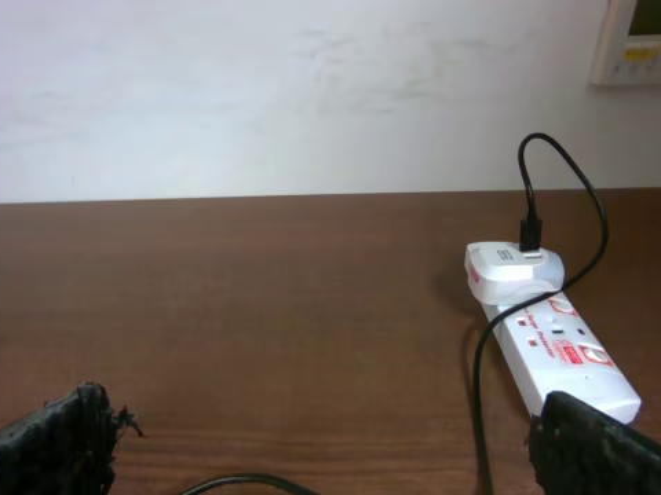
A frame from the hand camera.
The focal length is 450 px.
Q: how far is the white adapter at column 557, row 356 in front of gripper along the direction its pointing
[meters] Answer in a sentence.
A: Depth-wise, along the approach, the white adapter at column 557, row 356 lies in front of the fingers by 0.17 metres.
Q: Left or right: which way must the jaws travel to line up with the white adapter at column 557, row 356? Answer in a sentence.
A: Horizontally, the white adapter at column 557, row 356 is offset from the gripper to the right.
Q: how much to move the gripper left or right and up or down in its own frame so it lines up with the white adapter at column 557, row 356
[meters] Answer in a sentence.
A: The in-plane displacement from the gripper axis to the white adapter at column 557, row 356 amounts to 0.16 metres right and 0.12 metres down.
